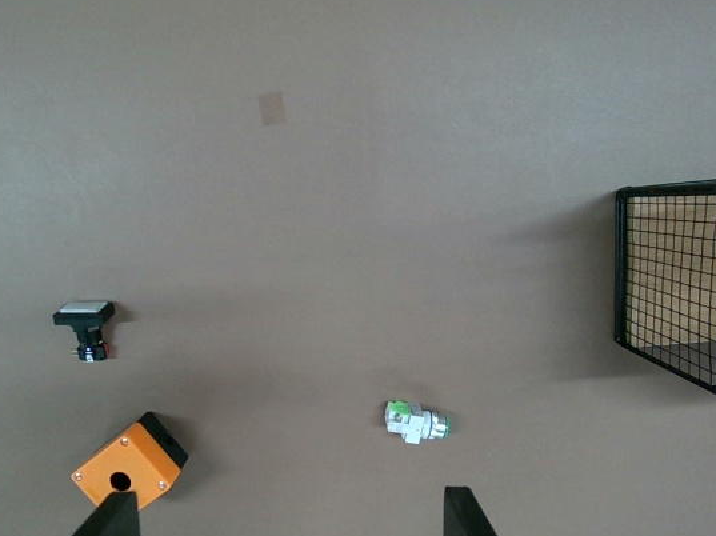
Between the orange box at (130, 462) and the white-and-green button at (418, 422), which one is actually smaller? the white-and-green button
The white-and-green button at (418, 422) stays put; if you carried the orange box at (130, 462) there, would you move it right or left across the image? right
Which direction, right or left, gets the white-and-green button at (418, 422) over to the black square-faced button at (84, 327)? left
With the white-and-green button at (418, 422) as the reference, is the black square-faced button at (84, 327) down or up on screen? up
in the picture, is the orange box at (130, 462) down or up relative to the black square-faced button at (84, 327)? down
